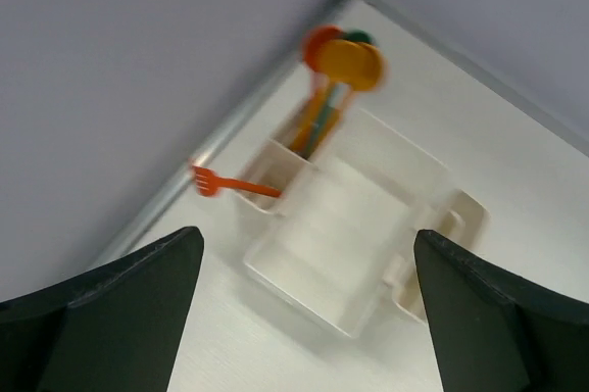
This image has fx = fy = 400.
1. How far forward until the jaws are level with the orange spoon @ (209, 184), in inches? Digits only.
4.1
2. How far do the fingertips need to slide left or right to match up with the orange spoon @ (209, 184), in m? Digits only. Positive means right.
-0.076
